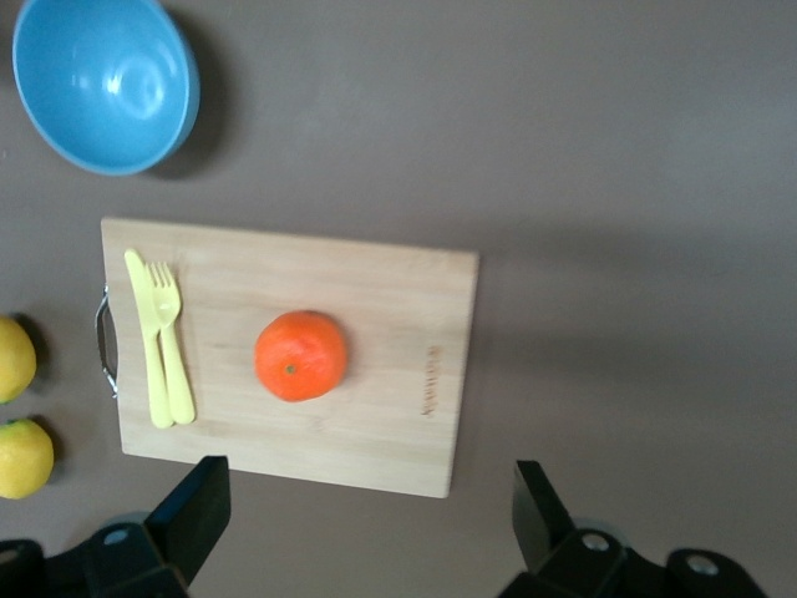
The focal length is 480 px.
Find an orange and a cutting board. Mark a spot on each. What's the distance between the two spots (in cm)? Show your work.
Orange: pixel (300, 349), depth ≈ 38.0 cm
Cutting board: pixel (380, 432), depth ≈ 45.3 cm
Difference across the image ≈ 10.4 cm
Depth difference = 45.3 − 38.0 = 7.3 cm
Straight-line distance = √(difference across the image² + depth difference²) = √(10.4² + 7.3²) = 12.7 cm
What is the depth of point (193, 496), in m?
0.125
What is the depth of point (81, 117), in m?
0.382
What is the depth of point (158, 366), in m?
0.449
